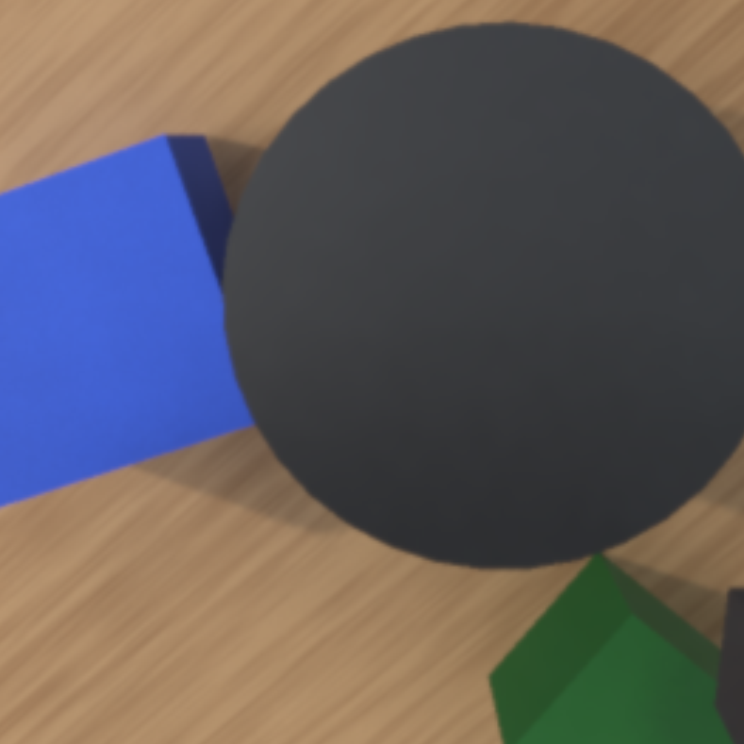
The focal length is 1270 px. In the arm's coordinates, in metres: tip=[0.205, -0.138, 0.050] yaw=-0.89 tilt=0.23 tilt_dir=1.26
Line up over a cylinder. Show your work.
Cylinder: pixel (504, 295)
Going straight down, the gripper lands at: (288, 402)
Offset right in the picture ≈ 0.031 m
Offset up in the picture ≈ 0.030 m
Picture right, in the arm's axes = (cos(yaw), sin(yaw)) = (cos(-0.89), sin(-0.89)) = (0.629, -0.777)
Picture up, in the arm's axes = (-sin(yaw), cos(yaw)) = (0.777, 0.629)
Move = offset right × picture right + offset up × picture up = 0.031 × (0.629, -0.777) + 0.030 × (0.777, 0.629) = (0.043, -0.005) m
Goal = tip + move = (0.205, -0.138) + (0.043, -0.005) = (0.248, -0.143) m
Distance to move = √(0.043² + (-0.005)²) = 0.043 m
Already lined up (within 0.02 m)? 0.043 ≥ 0.02, so no
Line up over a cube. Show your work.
Cube: pixel (83, 318)
Going straight down, the gripper lands at: (288, 402)
Offset right in the picture ≈ -0.027 m
Offset up in the picture ≈ 0.022 m
Picture right, in the arm's axes = (cos(yaw), sin(yaw)) = (cos(-0.89), sin(-0.89)) = (0.629, -0.777)
Picture up, in the arm's axes = (-sin(yaw), cos(yaw)) = (0.777, 0.629)
Move = offset right × picture right + offset up × picture up = -0.027 × (0.629, -0.777) + 0.022 × (0.777, 0.629) = (0.000, 0.035) m
Goal = tip + move = (0.205, -0.138) + (0.000, 0.035) = (0.205, -0.103) m
Distance to move = √(0.000² + 0.035²) = 0.035 m
Already lined up (within 0.02 m)? 0.035 ≥ 0.02, so no
